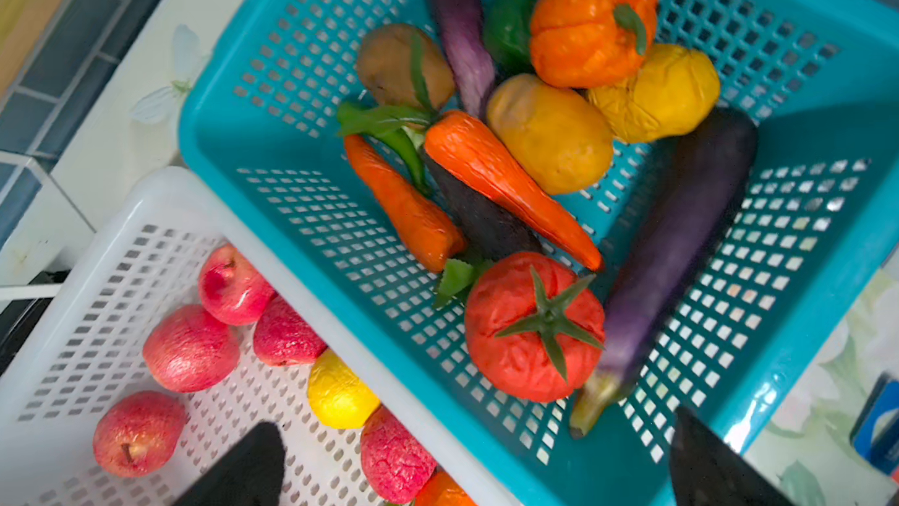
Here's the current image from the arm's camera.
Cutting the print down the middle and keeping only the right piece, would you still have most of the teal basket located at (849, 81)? Yes
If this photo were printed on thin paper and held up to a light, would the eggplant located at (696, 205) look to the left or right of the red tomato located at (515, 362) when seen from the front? Right
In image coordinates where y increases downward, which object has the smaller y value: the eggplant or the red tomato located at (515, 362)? The eggplant
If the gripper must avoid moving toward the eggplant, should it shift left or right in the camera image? Left
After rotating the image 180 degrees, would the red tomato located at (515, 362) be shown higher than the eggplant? Yes
